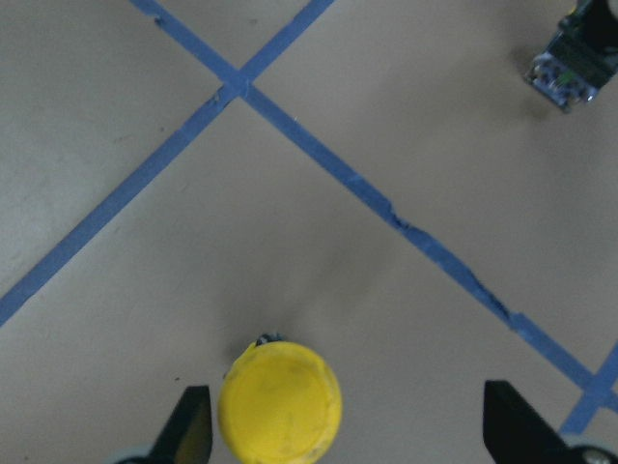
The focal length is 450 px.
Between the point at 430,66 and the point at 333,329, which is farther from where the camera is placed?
the point at 430,66

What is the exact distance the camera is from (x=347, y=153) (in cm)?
24.0

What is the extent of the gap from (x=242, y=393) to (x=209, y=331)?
0.265 ft

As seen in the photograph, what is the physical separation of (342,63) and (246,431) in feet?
0.640

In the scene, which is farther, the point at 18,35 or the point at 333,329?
the point at 18,35

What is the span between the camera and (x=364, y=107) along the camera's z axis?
0.806 ft

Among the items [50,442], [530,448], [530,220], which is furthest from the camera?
[530,220]

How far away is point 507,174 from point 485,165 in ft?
0.042

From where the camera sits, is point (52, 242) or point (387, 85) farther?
point (387, 85)

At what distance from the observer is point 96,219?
8.88 inches

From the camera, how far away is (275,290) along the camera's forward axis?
0.225m

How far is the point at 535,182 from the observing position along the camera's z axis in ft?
0.791

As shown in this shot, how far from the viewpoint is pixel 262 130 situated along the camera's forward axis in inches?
9.46

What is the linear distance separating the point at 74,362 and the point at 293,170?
143 millimetres

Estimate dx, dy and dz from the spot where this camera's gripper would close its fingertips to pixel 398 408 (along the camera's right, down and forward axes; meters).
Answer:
(0.031, 0.027, 0.057)

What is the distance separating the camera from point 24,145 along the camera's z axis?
232mm

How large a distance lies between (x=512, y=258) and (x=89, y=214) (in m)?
0.218

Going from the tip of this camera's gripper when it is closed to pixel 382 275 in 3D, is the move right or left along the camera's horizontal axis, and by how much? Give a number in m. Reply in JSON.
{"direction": "right", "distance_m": 0.025}

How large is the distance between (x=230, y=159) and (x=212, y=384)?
113mm

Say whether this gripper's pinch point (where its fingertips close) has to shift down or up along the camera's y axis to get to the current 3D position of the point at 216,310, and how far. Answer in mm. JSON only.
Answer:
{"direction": "up", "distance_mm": 20}

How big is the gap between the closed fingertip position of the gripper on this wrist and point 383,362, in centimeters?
6.6

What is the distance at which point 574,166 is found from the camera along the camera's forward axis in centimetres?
24.3

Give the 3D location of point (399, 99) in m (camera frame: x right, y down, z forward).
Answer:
(0.049, -0.074, 0.247)

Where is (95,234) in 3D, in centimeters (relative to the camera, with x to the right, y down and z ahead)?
(-10.8, 0.0, 22.4)

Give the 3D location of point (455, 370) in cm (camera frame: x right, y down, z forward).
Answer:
(7.2, 6.8, 22.2)

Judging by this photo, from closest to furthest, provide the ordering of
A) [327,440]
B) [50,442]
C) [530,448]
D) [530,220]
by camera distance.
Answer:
[530,448]
[327,440]
[50,442]
[530,220]

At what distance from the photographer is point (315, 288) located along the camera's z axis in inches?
8.90
